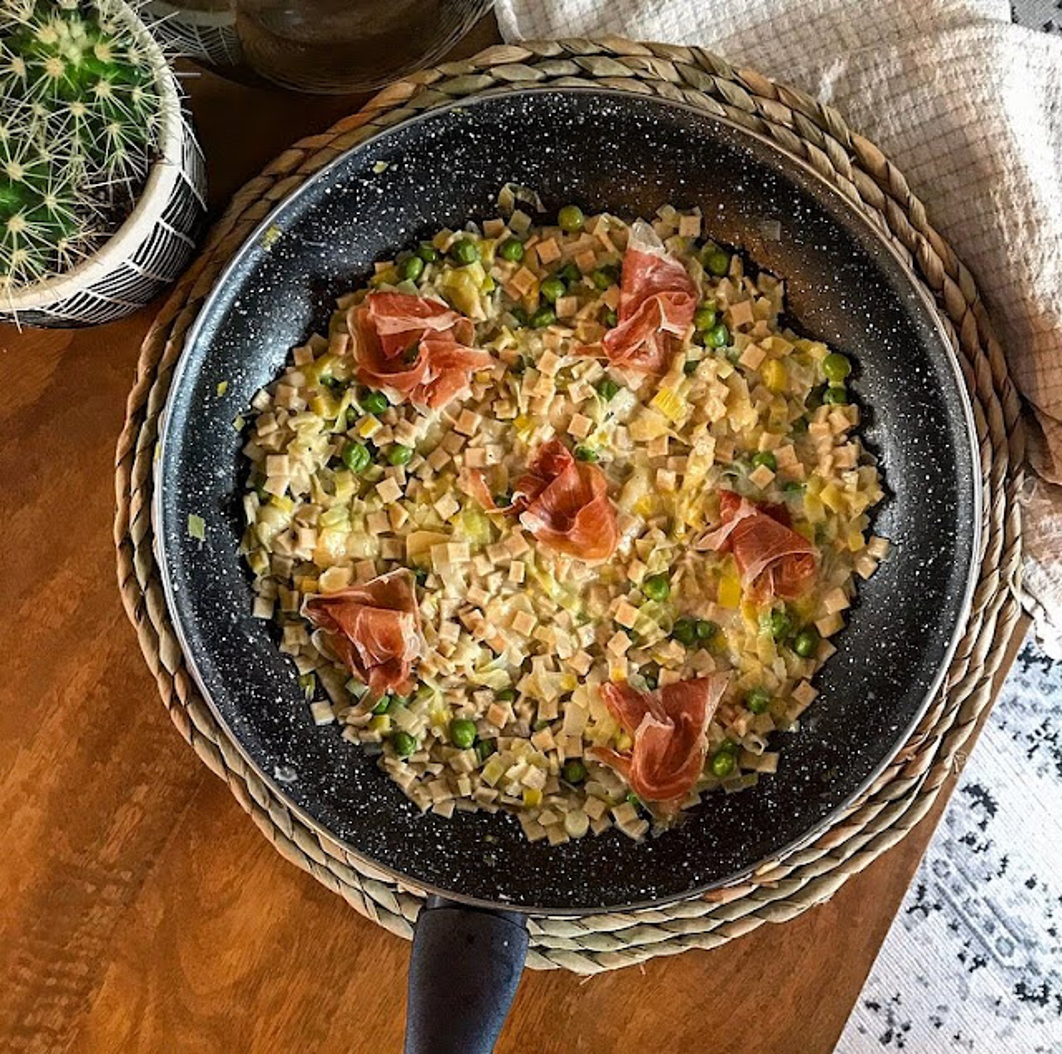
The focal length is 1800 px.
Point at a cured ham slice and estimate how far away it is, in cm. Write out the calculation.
Position in the image: (649, 304)
Edge pixels: (643, 370), (656, 233)
Size in the image = √((656 − 643)² + (370 − 233)²) = 138 px
True size ≈ 4.8 cm
Depth = focal length × true size ÷ size in the image = 1800 × 4.8 ÷ 138 = 62.6 cm
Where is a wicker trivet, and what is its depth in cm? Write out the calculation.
Position in the image: (991, 439)
Edge pixels: (553, 47), (679, 950)
Size in the image = √((679 − 553)² + (950 − 47)²) = 912 px
True size ≈ 31.2 cm
Depth = focal length × true size ÷ size in the image = 1800 × 31.2 ÷ 912 = 61.6 cm
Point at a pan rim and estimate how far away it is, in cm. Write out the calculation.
Position in the image: (848, 797)
Edge pixels: (151, 512), (981, 505)
Size in the image = √((981 − 151)² + (512 − 505)²) = 830 px
True size ≈ 27.2 cm
Depth = focal length × true size ÷ size in the image = 1800 × 27.2 ÷ 830 = 59.0 cm
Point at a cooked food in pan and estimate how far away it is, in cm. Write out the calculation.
Position in the image: (561, 517)
Edge pixels: (506, 188), (636, 835)
Size in the image = √((636 − 506)² + (835 − 188)²) = 660 px
True size ≈ 23.1 cm
Depth = focal length × true size ÷ size in the image = 1800 × 23.1 ÷ 660 = 63.0 cm
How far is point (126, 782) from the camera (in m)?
0.643
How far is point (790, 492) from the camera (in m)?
0.632
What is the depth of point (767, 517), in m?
0.625
